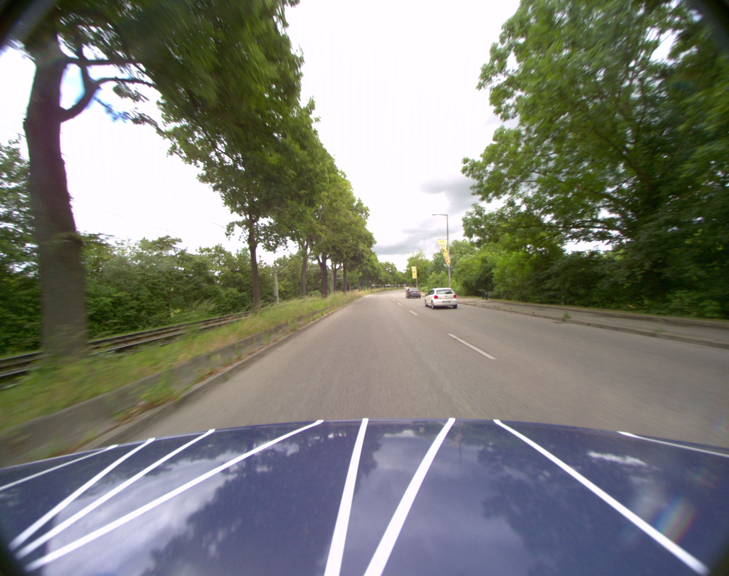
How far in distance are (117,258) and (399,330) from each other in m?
7.99

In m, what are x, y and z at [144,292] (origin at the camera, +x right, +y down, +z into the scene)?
(-16.62, 0.13, 19.22)

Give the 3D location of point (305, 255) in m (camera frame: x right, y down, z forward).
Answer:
(-4.48, -2.61, 18.98)

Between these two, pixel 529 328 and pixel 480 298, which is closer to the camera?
pixel 529 328

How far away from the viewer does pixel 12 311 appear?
12928 mm

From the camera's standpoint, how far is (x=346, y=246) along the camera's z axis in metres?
23.9

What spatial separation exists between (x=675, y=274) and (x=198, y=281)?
3190 cm

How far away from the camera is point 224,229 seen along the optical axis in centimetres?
984

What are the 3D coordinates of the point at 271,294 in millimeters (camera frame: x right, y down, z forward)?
(-16107, 688, 43839)

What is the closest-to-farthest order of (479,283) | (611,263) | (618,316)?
(618,316) → (611,263) → (479,283)

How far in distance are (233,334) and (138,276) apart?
18183mm

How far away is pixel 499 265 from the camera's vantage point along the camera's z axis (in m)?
20.1

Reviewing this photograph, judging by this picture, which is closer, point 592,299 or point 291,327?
point 291,327

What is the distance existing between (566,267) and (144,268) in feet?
95.8

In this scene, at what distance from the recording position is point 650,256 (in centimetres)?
968

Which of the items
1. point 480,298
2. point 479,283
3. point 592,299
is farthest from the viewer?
point 479,283

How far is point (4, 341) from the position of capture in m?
12.6

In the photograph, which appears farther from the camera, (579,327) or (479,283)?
(479,283)

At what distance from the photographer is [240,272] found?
117 ft

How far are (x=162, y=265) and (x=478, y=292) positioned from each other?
101 feet

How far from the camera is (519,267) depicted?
18.2 metres

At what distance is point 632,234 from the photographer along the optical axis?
472 inches

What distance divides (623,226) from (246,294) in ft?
118
